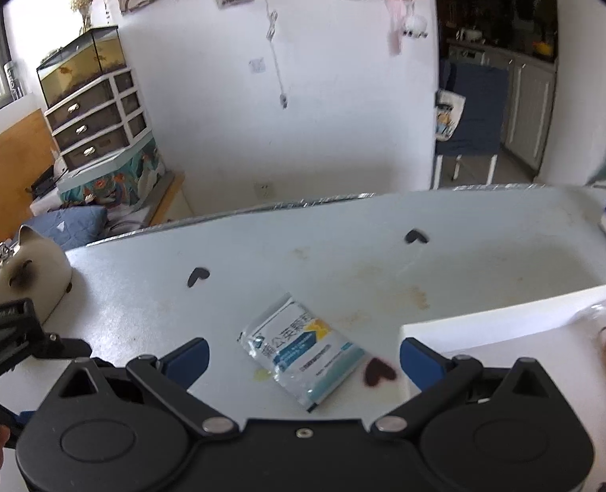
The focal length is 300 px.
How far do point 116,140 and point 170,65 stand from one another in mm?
342

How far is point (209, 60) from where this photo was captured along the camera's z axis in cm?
87.9

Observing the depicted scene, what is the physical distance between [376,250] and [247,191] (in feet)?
3.35

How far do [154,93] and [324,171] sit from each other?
0.77m

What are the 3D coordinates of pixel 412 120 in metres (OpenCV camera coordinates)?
(0.439, -0.514, 1.065)

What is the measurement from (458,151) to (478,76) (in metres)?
0.38

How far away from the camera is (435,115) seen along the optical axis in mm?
1048

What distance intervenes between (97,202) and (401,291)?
1.03m

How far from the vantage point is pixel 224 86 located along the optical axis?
95.3 centimetres

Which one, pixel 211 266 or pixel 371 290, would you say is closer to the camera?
pixel 371 290

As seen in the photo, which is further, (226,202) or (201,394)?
(226,202)

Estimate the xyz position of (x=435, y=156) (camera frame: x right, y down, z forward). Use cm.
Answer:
(59.4, -41.5, 120.7)

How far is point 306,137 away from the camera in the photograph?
110.9 cm

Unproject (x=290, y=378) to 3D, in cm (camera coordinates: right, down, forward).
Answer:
(-1.0, 10.2, 21.3)

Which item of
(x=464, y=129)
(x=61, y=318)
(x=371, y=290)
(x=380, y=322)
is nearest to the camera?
(x=380, y=322)

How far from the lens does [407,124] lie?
3.533 ft

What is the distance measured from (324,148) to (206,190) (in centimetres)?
53.7

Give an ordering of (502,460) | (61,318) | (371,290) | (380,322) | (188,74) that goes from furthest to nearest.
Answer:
1. (188,74)
2. (61,318)
3. (371,290)
4. (380,322)
5. (502,460)

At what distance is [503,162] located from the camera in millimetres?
1802

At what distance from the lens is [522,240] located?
11.51 inches

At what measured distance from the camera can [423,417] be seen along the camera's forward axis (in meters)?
0.06

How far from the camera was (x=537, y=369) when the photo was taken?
0.06 meters

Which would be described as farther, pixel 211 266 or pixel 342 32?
pixel 342 32
